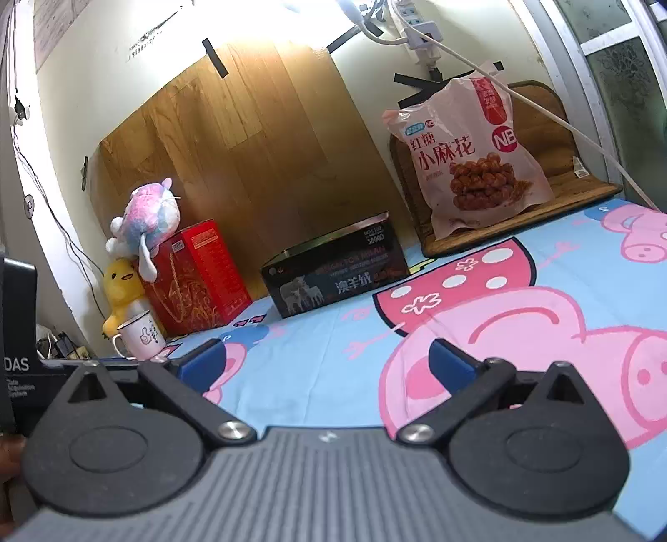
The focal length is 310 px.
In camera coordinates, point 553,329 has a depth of 0.18 metres.
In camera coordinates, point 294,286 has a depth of 0.43 metres.
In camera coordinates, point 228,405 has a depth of 0.28 metres.
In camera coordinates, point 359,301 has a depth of 0.39 metres.
